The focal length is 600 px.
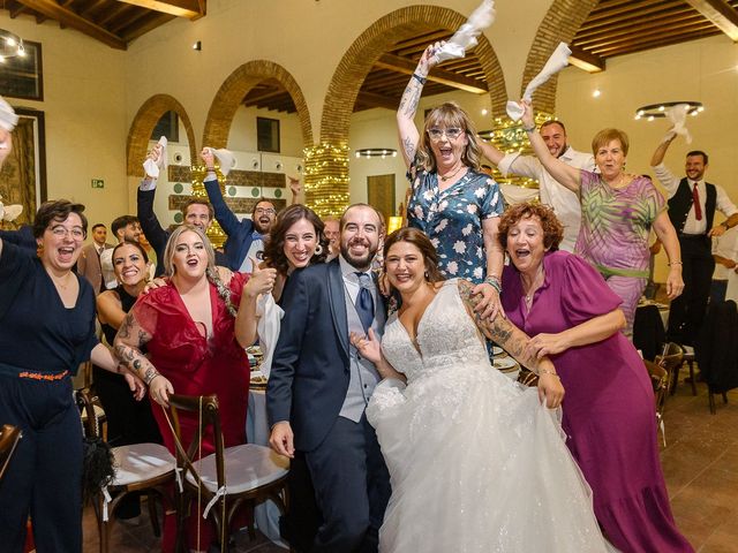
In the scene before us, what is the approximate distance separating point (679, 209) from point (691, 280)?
2.38 feet

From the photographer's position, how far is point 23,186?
11656 millimetres

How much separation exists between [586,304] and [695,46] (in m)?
10.1

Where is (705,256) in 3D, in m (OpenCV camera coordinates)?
(3.25, -0.20, 5.85)

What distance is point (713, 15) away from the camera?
7715mm

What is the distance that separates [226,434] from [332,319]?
3.15 ft

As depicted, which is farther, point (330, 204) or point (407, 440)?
point (330, 204)

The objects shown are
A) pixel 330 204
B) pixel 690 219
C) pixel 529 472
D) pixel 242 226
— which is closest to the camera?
pixel 529 472

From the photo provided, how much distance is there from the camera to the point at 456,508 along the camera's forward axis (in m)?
1.95

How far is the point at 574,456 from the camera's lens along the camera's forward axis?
2.35 meters

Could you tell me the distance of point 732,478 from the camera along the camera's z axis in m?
3.71

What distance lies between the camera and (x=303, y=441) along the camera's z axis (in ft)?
7.55

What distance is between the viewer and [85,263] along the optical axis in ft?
21.4

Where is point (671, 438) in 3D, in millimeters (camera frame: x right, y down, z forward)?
(2236, 1197, 4465)

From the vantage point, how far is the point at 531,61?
602 cm

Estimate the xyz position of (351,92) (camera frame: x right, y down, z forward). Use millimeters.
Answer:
(-248, -2549, 8375)

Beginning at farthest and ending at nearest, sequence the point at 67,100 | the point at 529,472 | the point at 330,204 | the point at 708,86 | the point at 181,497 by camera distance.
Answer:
the point at 67,100
the point at 708,86
the point at 330,204
the point at 181,497
the point at 529,472

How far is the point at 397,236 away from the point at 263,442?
1388mm

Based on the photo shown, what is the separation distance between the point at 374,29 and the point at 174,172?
723 cm

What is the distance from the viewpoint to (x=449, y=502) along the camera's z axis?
1.96 m

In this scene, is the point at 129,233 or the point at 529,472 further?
the point at 129,233

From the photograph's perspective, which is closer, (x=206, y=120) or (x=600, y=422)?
(x=600, y=422)

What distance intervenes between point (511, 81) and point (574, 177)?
3179mm
